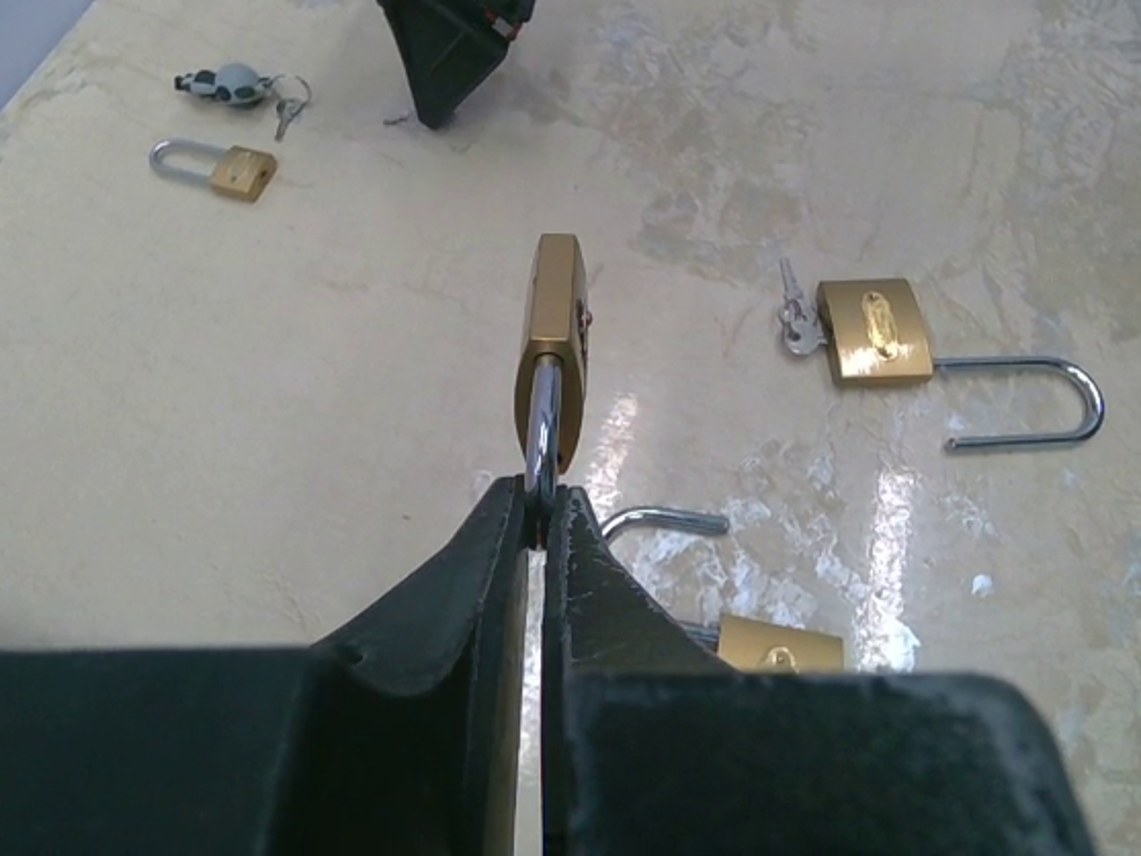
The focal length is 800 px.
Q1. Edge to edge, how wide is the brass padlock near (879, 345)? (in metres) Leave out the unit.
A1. 0.049

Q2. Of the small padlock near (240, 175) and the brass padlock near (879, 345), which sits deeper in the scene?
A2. small padlock

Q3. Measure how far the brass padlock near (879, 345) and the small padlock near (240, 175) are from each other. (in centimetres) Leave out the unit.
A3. 35.4

